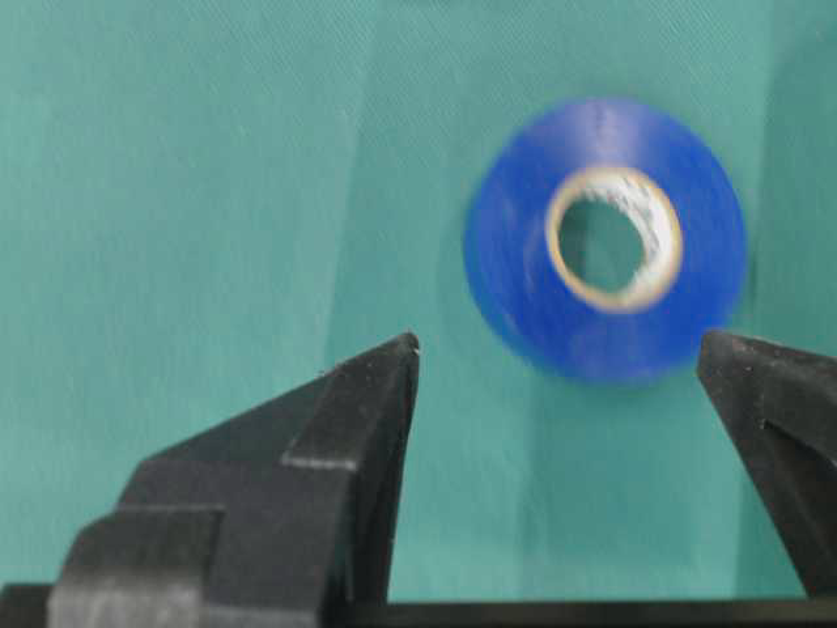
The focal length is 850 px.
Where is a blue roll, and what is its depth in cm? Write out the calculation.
Location: (517, 280)
Edges: (524, 357), (690, 129)
Size in the image = sqrt((690 - 524)^2 + (357 - 129)^2) = 282 px
Physical size: about 7.7 cm
Distance from the camera = focal length * physical size / size in the image = 850 * 7.7 / 282 = 23.2 cm
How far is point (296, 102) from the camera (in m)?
0.24
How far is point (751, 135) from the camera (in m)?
0.26
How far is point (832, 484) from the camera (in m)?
0.13
